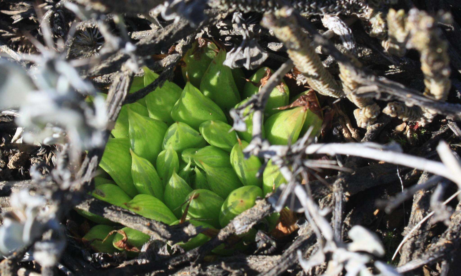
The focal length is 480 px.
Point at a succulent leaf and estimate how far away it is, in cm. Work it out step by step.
Position in the image: (220, 83)
Edge pixels: (214, 58), (227, 111)
Size in the image = √((227 − 214)² + (111 − 58)²) = 55 px
Actual size ≈ 1.8 cm
Depth = focal length × actual size ÷ size in the image = 480 × 1.8 ÷ 55 = 15.7 cm
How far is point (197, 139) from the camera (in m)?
0.16
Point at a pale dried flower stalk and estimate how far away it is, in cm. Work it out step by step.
Position in the image: (301, 52)
Edge pixels: (274, 12), (334, 97)
Size in the image = √((334 − 274)² + (97 − 12)²) = 104 px
Actual size ≈ 2.7 cm
Depth = focal length × actual size ÷ size in the image = 480 × 2.7 ÷ 104 = 12.5 cm
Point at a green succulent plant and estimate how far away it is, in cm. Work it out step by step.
Position in the image: (191, 153)
Edge pixels: (88, 241), (283, 82)
Size in the image = √((283 − 88)² + (241 − 82)²) = 252 px
Actual size ≈ 8.0 cm
Depth = focal length × actual size ÷ size in the image = 480 × 8.0 ÷ 252 = 15.2 cm
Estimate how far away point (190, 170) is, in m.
0.16
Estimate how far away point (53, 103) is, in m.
0.10
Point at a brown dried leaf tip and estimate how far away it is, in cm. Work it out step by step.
Position in the image: (123, 241)
Edge pixels: (109, 232), (139, 251)
Size in the image = √((139 − 109)² + (251 − 232)²) = 36 px
Actual size ≈ 1.1 cm
Depth = focal length × actual size ÷ size in the image = 480 × 1.1 ÷ 36 = 14.7 cm
